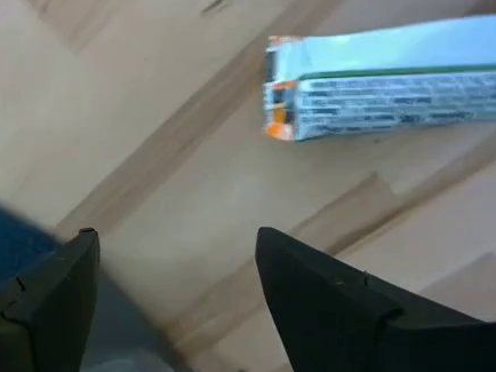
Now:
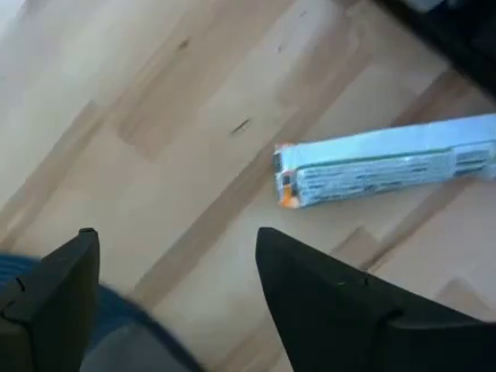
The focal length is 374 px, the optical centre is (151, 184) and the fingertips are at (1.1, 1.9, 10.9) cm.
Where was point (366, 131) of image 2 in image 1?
[425, 20]
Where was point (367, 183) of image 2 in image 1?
[409, 112]
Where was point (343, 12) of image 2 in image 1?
out of view
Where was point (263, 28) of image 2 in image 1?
out of view
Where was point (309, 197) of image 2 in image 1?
[310, 126]
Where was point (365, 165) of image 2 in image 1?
[412, 81]
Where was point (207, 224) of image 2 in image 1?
[161, 148]
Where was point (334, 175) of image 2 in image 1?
[357, 94]
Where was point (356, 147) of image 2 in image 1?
[403, 49]
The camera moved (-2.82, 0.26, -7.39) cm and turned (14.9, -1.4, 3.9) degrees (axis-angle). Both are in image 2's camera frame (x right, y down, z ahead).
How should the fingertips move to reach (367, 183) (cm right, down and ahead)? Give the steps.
Same point in image 1: (409, 112)
Lens distortion: small
Without the rotation = (409, 112) rotated by (-14.9, 1.4, -3.9) degrees = (415, 192)
Parallax in x = 415 − 367 = 48 px
Pixels from centre = 415 − 151 = 264 px
Depth = (focal length × move right − pixels from centre × move ahead) ÷ parallax = (374 × (-2.82) − 264 × (-7.39)) ÷ 48 = (-1054.68 − (-1950.96)) ÷ 48 = 896.28 ÷ 48 = 18.7 cm
Right of the camera ≈ 10.9 cm
Down from the camera ≈ 0.0 cm
Offset = (right, down, depth) − fingertips = (10.9, 0.0, 18.7) − (1.1, 1.9, 10.9) = (9.8, -1.9, 7.8) cm
Between the fingers? no
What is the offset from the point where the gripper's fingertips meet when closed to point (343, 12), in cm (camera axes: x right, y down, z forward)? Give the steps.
Same point in image 1: out of view, so can't triangulate
Depth by eye ≈ 20.7 cm
Right of the camera ≈ 10.8 cm
Down from the camera ≈ -9.6 cm
Offset = (right, down, depth) − fingertips = (10.8, -9.6, 20.7) − (1.1, 1.9, 10.9) = (9.7, -11.5, 9.8) cm
Between the fingers? no
